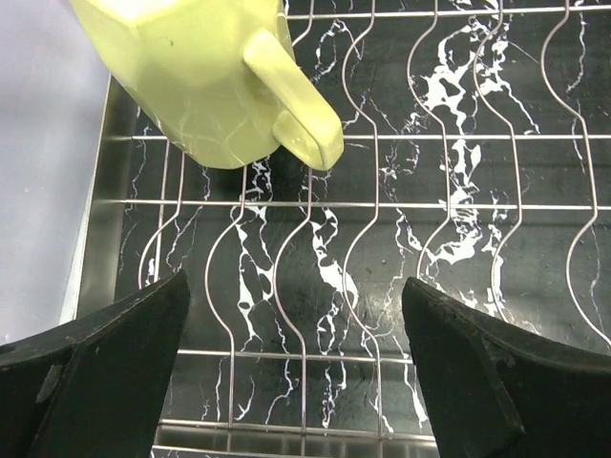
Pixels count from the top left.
Which has the larger depth value, point (222, 314) or point (181, 308)?
Point (222, 314).

whats closer to the camera point (533, 346) or point (306, 444)
Point (533, 346).

Report the depth value at point (589, 166).
0.247 meters.

What's the depth of point (143, 204) in this frame?
0.271 meters.

Estimate the camera's range to point (434, 225).
0.249 meters.

